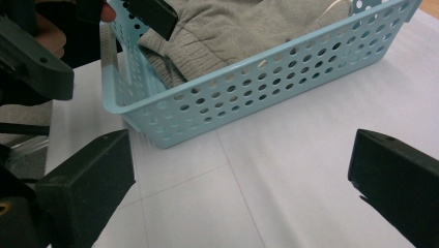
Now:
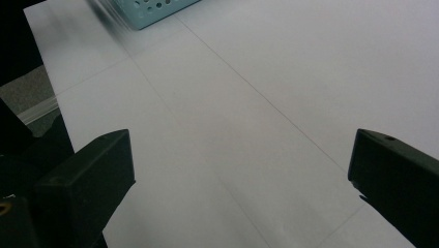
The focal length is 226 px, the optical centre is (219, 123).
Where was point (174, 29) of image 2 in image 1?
[210, 161]
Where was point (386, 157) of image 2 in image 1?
on the gripper
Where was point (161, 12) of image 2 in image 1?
[195, 131]
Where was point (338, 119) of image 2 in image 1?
out of view
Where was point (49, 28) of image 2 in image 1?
[68, 114]
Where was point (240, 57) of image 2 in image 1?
out of view
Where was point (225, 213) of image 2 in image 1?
out of view
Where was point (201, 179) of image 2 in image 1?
out of view
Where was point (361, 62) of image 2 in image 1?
out of view
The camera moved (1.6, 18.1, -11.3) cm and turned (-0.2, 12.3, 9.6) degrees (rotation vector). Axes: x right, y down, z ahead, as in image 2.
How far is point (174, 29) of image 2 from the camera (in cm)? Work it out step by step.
In image 1: (210, 161)
Lens distortion: small
Without the rotation = (210, 161) rotated by (0.2, -12.3, -9.6) degrees = (167, 166)
Disparity in y = 166 − 29 = 137 px
Pixels from centre = 166 − 123 = 43 px
Depth = (focal length × move down − pixels from centre × move ahead) ÷ disparity = (226 × 18.1 − 43 × (-11.3)) ÷ 137 = (4090.6 − (-485.9)) ÷ 137 = 4576.5 ÷ 137 = 33.4 cm
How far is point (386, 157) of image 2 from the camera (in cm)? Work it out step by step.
In image 1: it moves with the camera, so can't triangulate
Depth by eye ≈ 7.6 cm
